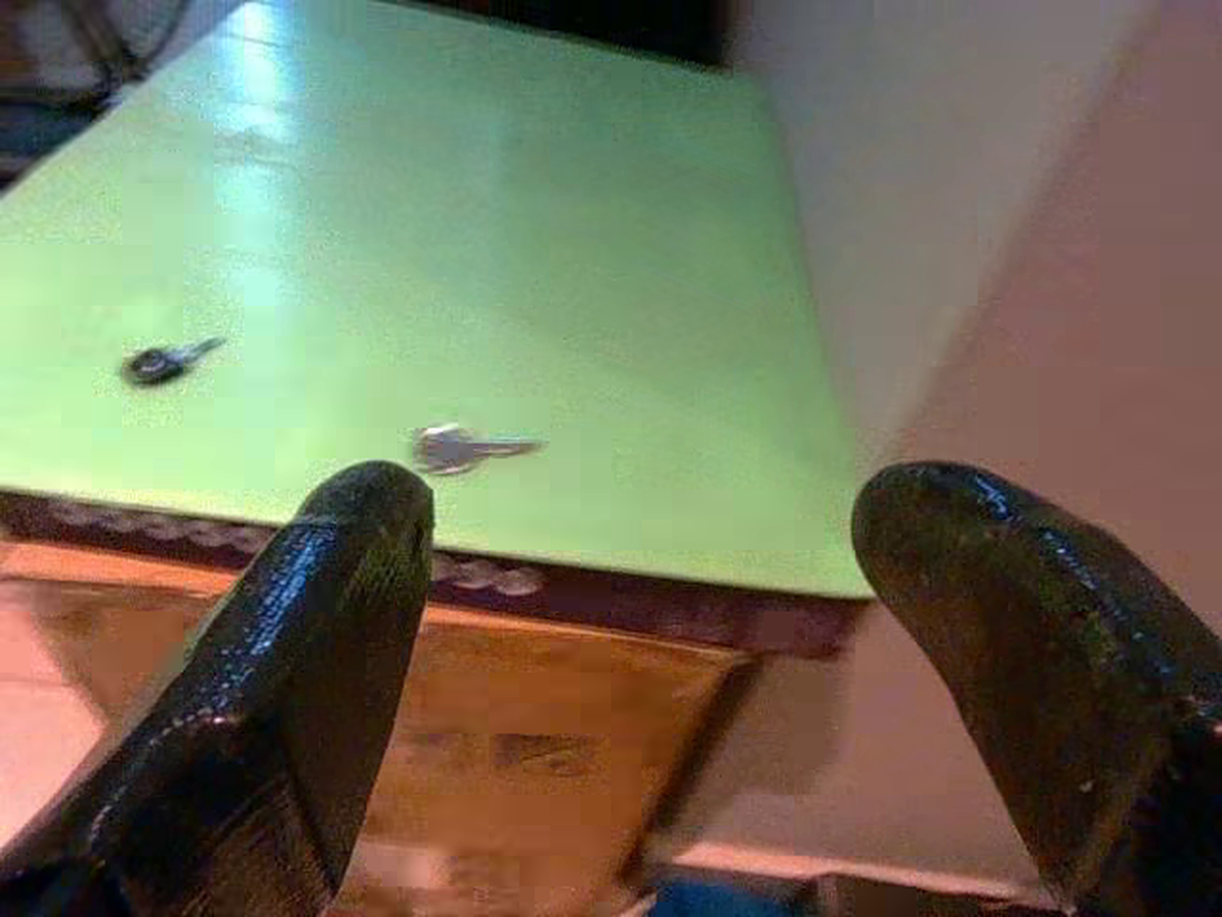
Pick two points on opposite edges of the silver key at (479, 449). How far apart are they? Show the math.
Real size ≈ 5.2 cm
Edge pixels: (413, 449), (537, 449)
Size in pixels = 537 − 413 = 124 px
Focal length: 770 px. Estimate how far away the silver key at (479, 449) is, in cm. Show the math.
Depth = focal length × real size ÷ size in pixels = 770 × 5.2 ÷ 124 = 32.3 cm
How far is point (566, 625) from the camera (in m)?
0.311
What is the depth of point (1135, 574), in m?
0.068
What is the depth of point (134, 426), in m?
0.313
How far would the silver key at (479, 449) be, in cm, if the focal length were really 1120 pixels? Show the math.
Depth = focal length × real size ÷ size in pixels = 1120 × 5.2 ÷ 124 = 47.0 cm
